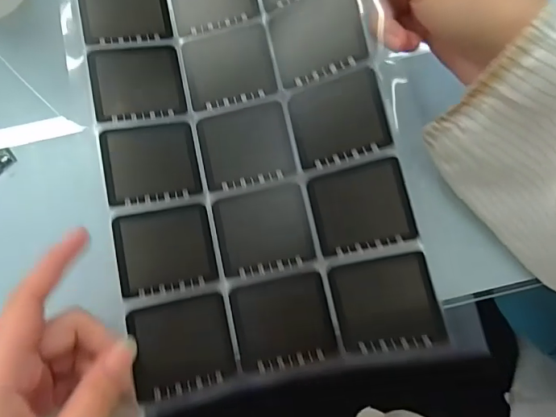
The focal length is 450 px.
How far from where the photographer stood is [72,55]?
269mm

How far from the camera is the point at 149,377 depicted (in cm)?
24.7

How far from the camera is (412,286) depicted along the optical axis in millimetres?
250

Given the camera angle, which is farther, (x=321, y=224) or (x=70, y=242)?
(x=321, y=224)

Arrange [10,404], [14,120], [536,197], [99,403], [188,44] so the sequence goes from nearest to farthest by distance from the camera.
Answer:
[10,404]
[99,403]
[536,197]
[188,44]
[14,120]

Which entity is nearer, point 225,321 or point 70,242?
point 70,242

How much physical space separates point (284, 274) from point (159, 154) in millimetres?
105

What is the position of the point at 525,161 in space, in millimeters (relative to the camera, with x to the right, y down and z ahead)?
(126, -25, 237)

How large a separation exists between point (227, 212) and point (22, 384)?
0.441ft

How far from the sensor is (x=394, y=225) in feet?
0.835

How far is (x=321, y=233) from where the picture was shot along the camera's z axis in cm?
27.0

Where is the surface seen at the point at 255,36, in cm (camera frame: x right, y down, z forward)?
(-1.5, -11.1, 28.3)

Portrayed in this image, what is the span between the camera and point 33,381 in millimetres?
214

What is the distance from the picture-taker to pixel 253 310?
268 millimetres

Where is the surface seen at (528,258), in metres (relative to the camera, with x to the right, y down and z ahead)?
(0.144, 0.028, 0.274)

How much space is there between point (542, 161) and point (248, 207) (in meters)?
0.157

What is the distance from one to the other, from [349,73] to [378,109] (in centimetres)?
2.7

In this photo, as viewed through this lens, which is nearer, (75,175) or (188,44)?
(188,44)

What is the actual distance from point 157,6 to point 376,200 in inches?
7.43

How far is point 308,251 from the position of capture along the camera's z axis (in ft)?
0.889

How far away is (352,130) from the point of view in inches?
10.44

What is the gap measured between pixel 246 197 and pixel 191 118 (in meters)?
0.061

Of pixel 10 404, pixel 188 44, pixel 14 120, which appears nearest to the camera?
pixel 10 404
